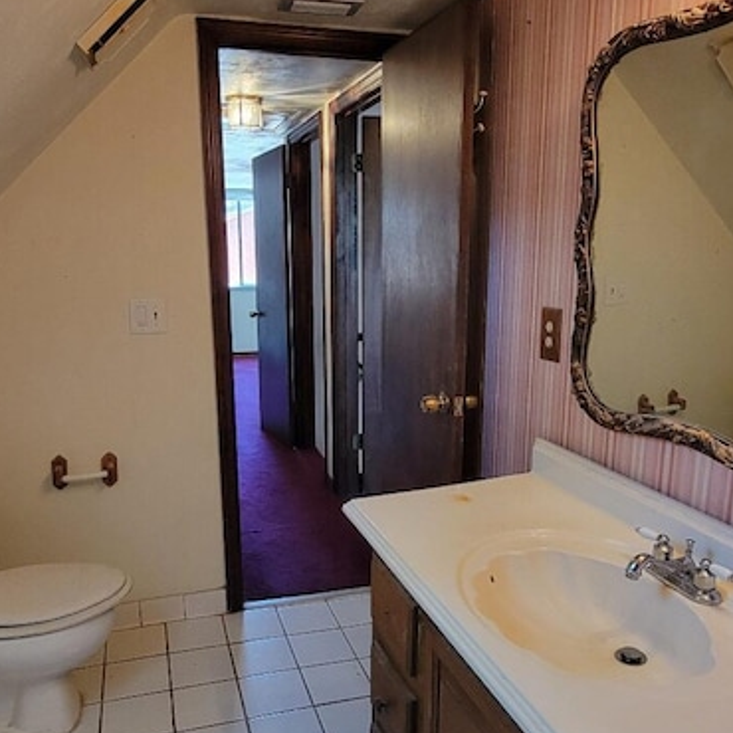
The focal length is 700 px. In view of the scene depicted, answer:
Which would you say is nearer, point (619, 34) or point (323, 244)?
point (619, 34)

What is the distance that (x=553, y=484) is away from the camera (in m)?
1.67

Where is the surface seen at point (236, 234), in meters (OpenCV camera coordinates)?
(-1.57, -1.57, 8.36)

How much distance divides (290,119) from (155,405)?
8.48 feet

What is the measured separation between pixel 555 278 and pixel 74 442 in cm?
162

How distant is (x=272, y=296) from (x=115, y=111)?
2513 mm

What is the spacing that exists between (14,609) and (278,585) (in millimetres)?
1142

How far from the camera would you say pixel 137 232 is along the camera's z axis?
7.36ft

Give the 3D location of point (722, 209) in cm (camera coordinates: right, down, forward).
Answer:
(62, -27, 126)

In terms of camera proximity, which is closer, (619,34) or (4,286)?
(619,34)

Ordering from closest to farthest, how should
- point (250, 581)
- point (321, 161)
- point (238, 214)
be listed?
point (250, 581) < point (321, 161) < point (238, 214)

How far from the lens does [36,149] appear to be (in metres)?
2.02

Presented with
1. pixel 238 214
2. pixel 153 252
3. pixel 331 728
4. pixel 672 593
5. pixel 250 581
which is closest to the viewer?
pixel 672 593

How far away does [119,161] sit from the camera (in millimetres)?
2189

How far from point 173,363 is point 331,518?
1.41m

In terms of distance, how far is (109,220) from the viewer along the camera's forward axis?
7.25ft

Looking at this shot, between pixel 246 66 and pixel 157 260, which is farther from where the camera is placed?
pixel 246 66

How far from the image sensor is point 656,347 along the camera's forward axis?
144cm

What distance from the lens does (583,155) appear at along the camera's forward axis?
1.57m

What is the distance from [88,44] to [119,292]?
0.83 m

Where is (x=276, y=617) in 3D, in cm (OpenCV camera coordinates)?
(-33, 92, 250)

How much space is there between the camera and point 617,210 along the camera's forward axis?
1.52 meters

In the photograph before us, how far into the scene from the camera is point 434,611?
1.13m
